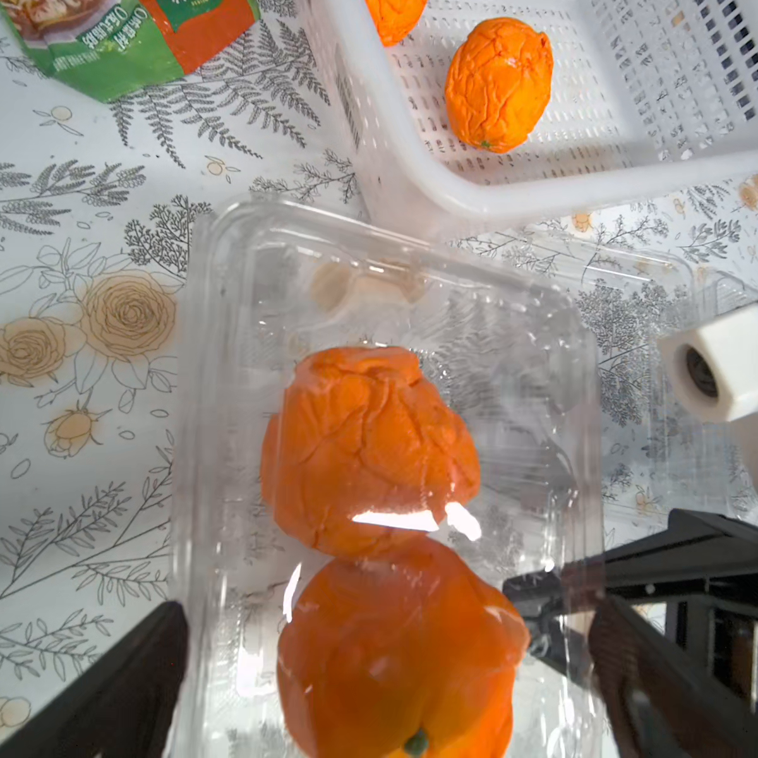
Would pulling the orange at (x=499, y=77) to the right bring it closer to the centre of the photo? no
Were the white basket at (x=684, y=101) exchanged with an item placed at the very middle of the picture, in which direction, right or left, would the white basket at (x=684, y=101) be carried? left
